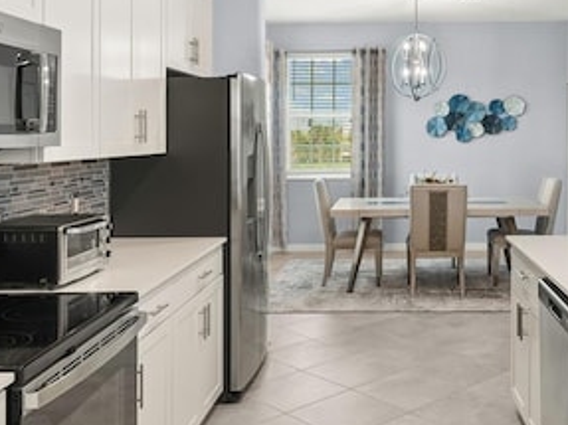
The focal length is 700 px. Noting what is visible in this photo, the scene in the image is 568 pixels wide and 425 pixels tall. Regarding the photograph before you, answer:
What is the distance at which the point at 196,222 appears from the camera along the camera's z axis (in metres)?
3.59

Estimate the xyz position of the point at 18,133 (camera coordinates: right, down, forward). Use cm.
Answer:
(-76, -24, 216)

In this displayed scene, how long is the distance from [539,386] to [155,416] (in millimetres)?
1473

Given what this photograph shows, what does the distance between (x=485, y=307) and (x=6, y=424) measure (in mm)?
4368

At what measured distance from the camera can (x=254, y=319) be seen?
12.9 feet

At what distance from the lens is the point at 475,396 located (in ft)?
12.1

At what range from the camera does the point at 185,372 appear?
10.0ft

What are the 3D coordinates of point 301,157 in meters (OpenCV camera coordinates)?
(0.22, -0.65, 8.13)

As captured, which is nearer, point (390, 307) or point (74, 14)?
point (74, 14)

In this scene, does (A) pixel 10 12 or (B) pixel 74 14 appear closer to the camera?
(A) pixel 10 12

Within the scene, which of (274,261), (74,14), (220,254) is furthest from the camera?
(274,261)

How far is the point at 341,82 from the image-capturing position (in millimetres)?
7946

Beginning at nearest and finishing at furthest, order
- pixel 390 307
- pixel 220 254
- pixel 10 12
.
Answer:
pixel 10 12, pixel 220 254, pixel 390 307

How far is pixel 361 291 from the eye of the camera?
241 inches

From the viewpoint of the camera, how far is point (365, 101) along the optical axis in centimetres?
773

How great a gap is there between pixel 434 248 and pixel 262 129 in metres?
2.48

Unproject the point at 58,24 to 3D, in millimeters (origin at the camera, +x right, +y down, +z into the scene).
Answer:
(-755, -644, 2451)

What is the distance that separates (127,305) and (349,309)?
3468 mm

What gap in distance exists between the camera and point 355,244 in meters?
6.21

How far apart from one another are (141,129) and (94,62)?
0.55 meters

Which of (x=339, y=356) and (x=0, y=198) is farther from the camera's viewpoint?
(x=339, y=356)

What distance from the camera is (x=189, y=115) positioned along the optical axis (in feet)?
11.7

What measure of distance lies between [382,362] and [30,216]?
2.36m
